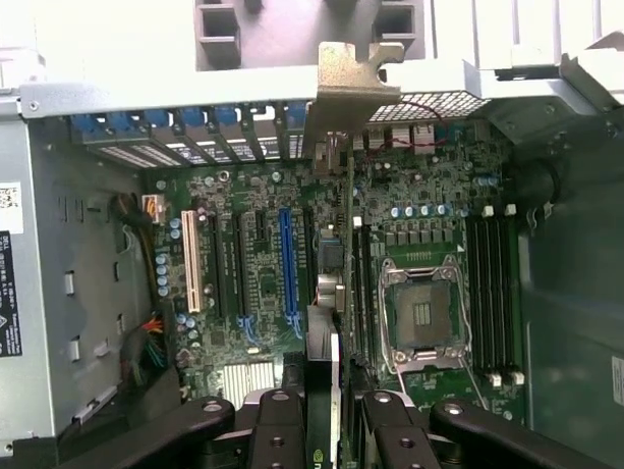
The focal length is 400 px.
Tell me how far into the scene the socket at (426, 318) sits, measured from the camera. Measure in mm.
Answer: Roughly 357 mm.
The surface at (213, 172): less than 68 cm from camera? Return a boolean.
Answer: true
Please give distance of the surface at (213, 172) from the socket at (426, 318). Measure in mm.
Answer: Roughly 228 mm in a straight line.
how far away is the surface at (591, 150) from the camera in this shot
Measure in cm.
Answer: I'd estimate 26.1 cm.
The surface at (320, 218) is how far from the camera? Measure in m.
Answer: 0.354 m.
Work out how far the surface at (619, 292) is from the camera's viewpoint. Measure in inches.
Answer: The camera is 9.6 in from the surface at (619, 292).
